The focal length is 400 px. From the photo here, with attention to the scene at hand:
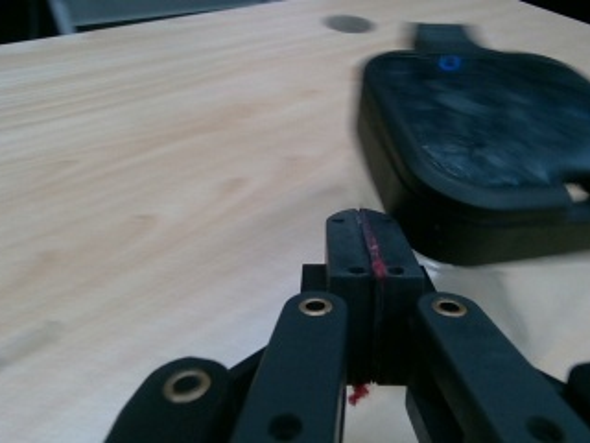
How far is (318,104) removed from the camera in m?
0.272

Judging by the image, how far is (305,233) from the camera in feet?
0.613

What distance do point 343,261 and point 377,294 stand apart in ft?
0.034

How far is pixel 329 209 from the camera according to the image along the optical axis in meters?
0.199

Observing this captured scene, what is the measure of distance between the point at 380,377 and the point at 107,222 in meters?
0.152

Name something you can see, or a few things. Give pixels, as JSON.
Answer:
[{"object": "black lid", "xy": [520, 150]}]

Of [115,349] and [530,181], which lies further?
[115,349]

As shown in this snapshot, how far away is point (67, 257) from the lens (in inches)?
6.81

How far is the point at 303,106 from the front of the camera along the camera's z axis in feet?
0.884

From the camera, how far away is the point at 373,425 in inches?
5.03

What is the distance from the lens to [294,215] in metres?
0.195

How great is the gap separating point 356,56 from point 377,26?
7.7cm

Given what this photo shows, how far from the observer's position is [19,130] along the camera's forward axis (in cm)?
23.7

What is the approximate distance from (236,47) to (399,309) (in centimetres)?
31.0

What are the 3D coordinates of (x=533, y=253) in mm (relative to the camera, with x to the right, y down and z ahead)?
(61, 8, 98)

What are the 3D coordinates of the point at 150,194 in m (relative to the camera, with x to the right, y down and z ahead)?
(-0.071, -0.013, 0.202)

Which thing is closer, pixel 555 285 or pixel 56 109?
pixel 555 285

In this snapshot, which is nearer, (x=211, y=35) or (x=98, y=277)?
(x=98, y=277)
